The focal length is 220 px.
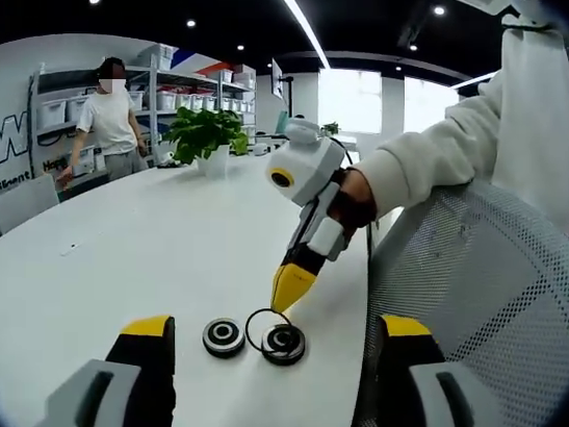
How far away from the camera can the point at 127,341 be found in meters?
0.066

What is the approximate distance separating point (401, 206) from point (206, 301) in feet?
0.912

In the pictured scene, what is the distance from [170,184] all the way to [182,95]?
253.3 centimetres

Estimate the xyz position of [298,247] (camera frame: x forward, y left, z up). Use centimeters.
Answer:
(20.7, -1.3, -3.2)

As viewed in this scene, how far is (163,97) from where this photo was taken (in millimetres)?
2140

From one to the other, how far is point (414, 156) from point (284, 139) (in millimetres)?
2011

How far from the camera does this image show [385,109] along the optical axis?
4.571m

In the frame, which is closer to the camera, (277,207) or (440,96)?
(277,207)

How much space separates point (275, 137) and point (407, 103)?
14.245 ft

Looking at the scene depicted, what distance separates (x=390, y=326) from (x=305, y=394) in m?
0.124

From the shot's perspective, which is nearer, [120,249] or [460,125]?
[460,125]

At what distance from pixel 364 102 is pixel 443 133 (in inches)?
216.01

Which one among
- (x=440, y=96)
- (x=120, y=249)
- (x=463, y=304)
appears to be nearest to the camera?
(x=463, y=304)

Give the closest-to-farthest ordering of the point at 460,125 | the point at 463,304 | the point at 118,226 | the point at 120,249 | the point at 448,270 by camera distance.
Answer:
the point at 463,304
the point at 448,270
the point at 460,125
the point at 120,249
the point at 118,226

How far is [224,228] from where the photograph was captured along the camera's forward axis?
1.447 feet

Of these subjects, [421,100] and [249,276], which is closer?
[249,276]

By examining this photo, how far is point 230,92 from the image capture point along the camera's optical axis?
3.863 meters

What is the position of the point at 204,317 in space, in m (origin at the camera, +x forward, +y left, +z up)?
(0.229, 0.095, -0.123)

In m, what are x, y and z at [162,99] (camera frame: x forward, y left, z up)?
(2.148, 1.496, 1.418)

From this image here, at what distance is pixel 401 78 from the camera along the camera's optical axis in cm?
413.1

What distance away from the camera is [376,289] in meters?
0.313

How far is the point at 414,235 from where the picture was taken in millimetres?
285

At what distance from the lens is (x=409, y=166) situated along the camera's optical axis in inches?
9.20
